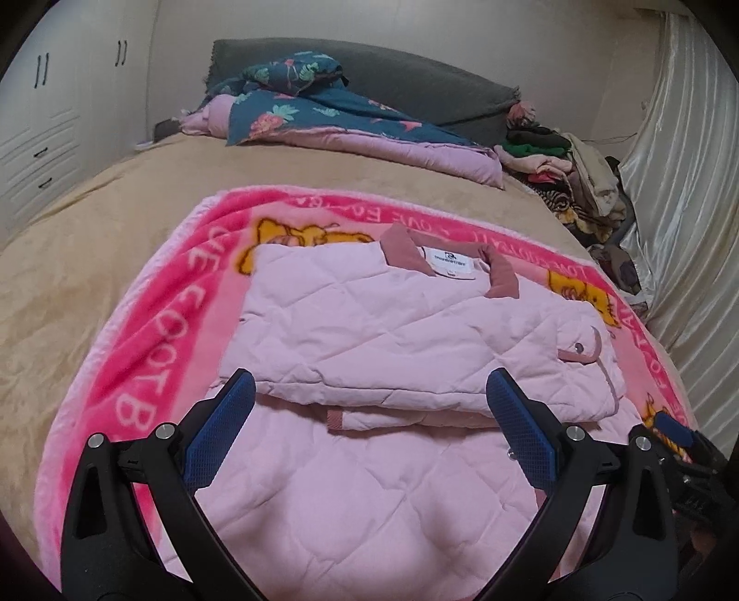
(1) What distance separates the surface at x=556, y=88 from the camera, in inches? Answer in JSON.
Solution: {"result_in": 56.7}
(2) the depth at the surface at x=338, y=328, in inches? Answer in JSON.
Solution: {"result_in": 9.1}
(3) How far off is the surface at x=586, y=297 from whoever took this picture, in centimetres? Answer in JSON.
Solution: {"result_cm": 51.4}
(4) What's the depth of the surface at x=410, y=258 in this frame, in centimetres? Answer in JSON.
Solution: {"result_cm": 39.2}
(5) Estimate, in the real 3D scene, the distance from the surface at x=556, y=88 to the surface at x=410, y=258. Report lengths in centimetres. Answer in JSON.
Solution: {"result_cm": 239.8}
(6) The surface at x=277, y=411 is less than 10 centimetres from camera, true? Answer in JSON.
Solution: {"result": false}
